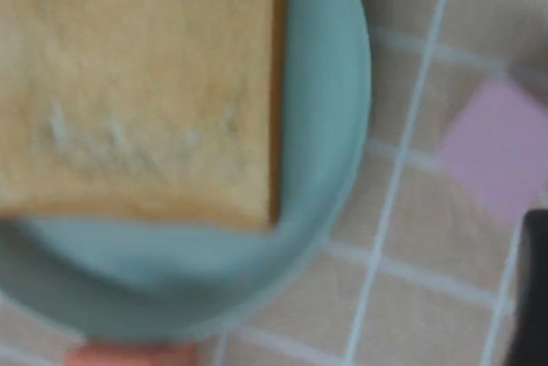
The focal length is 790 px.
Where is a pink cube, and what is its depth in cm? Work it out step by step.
Pixel: (506, 148)
Edges: (468, 191), (540, 104)
Size in pixels = √((540 − 468)² + (191 − 104)²) = 113 px
Real size ≈ 3.6 cm
Distance = focal length × real size / size in pixels = 790 × 3.6 / 113 = 25.2 cm
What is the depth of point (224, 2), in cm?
28.8
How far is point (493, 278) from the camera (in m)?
0.29
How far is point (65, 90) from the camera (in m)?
0.30
